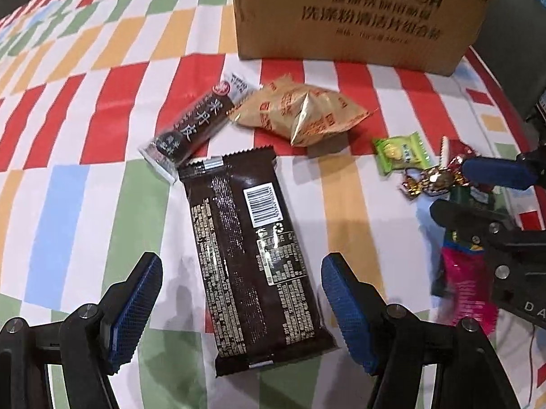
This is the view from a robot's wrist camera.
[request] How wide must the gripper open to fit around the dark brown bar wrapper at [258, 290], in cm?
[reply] About 5.3 cm.
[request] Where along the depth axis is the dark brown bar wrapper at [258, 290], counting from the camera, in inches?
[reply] About 5.1 in.
